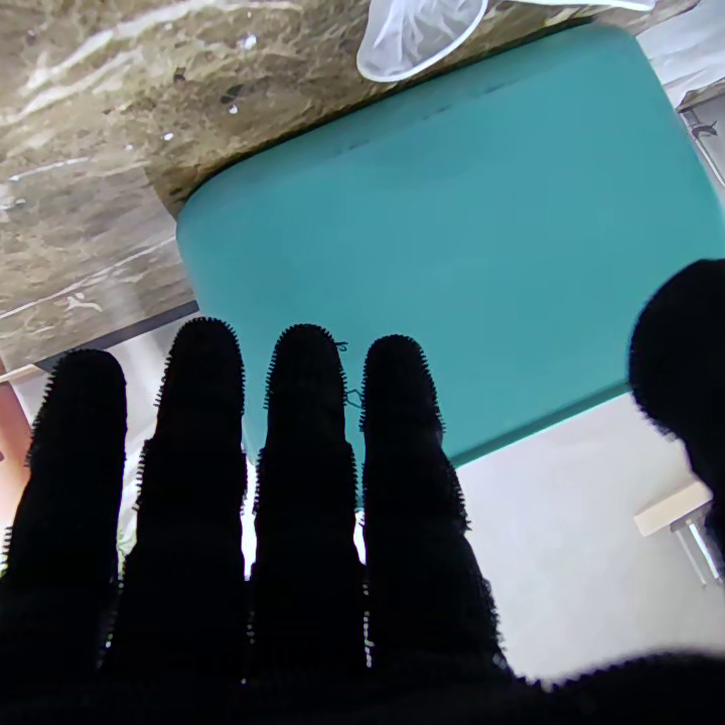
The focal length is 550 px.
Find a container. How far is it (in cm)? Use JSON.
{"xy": [464, 243], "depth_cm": 21.9}
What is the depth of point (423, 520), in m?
0.095
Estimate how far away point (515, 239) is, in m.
0.220
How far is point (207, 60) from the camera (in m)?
0.153
